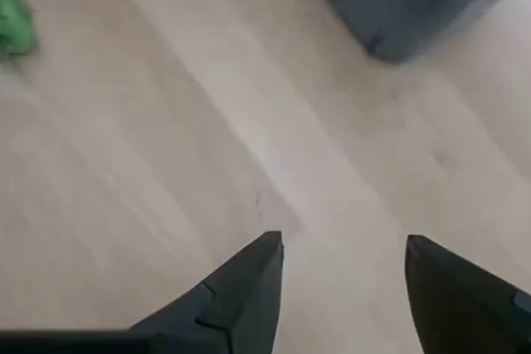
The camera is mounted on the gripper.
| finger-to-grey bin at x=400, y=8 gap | 15.3 centimeters |
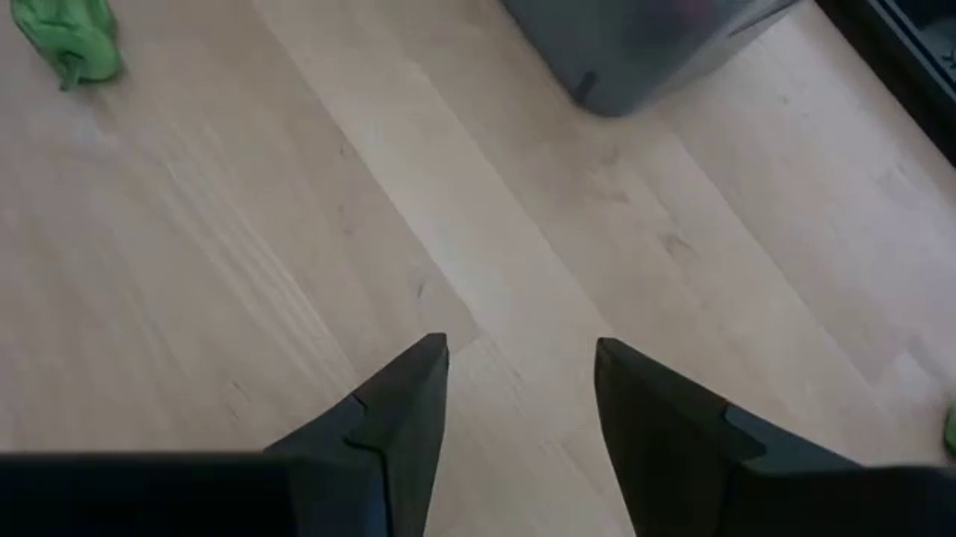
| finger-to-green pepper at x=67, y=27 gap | 18.8 centimeters |
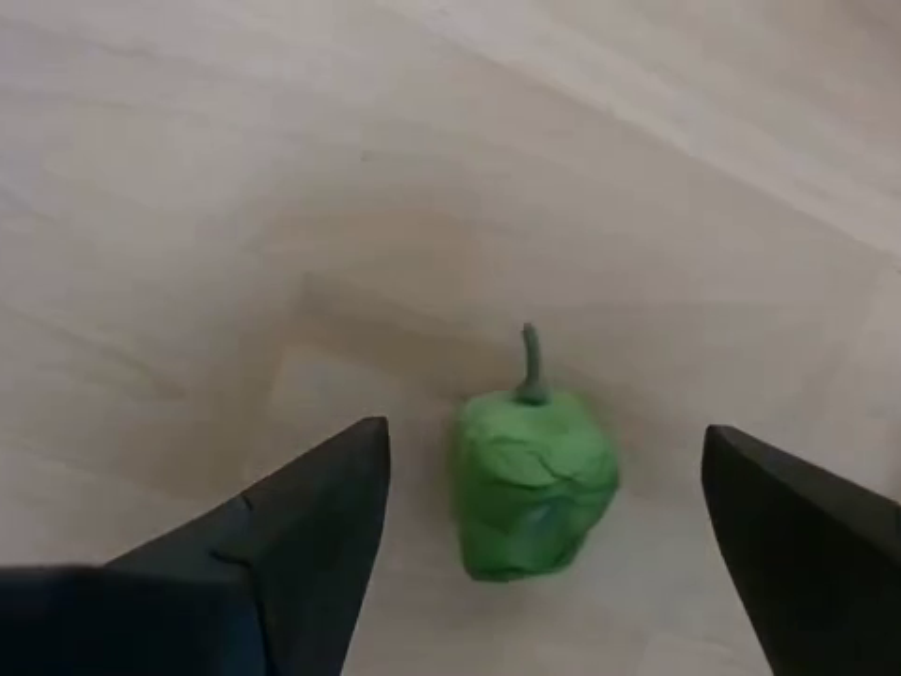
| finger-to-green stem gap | 1.0 centimeters |
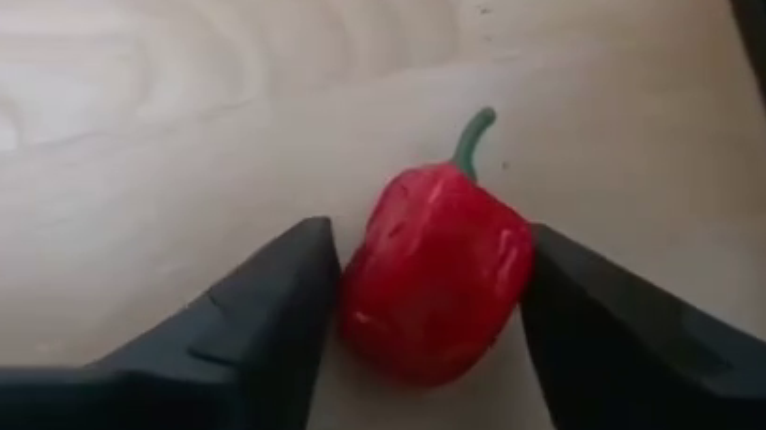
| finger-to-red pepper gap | 2.3 centimeters |
